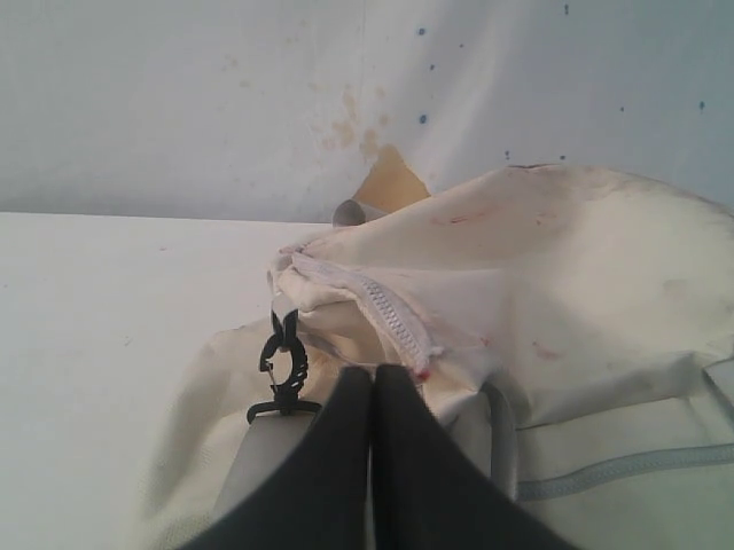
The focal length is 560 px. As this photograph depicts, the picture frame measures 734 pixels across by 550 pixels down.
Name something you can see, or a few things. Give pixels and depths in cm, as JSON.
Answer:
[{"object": "grey zipper", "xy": [396, 315], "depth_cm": 28.0}]

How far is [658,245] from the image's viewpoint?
0.414 metres

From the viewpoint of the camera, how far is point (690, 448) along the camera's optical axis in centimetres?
31.9

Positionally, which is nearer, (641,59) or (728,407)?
(728,407)

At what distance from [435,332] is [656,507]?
0.502 ft

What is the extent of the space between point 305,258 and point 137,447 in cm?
16.9

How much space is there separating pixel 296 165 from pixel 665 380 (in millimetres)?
533

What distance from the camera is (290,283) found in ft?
1.202

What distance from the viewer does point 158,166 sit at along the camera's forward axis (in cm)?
76.6

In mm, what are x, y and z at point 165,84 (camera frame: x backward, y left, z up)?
(-716, 251, 209)

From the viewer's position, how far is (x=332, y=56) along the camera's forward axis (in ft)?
2.292

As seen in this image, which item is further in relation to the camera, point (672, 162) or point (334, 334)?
point (672, 162)

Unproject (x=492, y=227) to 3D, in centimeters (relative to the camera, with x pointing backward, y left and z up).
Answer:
(-45.0, -10.2, 1.8)

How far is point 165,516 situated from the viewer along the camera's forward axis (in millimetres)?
313

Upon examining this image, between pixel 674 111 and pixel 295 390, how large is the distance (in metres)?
0.615

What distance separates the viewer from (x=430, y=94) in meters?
0.713

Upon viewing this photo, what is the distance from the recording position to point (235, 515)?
0.216ft

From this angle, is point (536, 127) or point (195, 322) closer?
point (195, 322)
